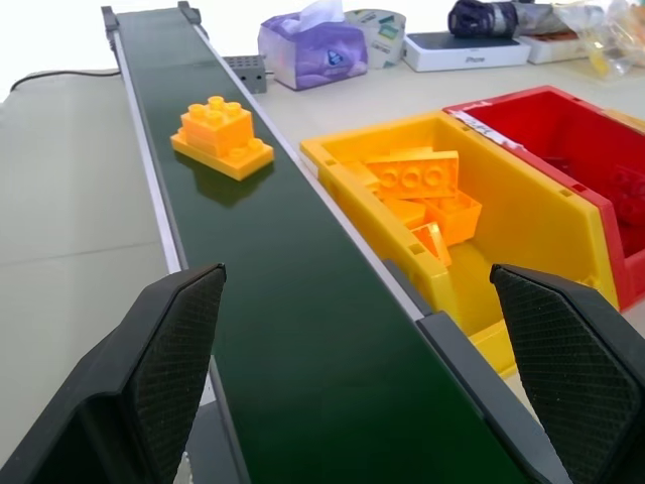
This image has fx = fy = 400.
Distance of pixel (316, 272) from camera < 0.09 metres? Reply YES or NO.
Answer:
NO
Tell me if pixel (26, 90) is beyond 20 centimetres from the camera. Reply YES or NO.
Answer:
YES
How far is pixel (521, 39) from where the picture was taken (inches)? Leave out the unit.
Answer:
24.1
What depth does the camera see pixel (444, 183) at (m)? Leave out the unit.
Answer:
0.280
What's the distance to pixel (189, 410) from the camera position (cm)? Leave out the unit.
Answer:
7.8
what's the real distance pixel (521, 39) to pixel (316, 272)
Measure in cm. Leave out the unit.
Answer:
62.6
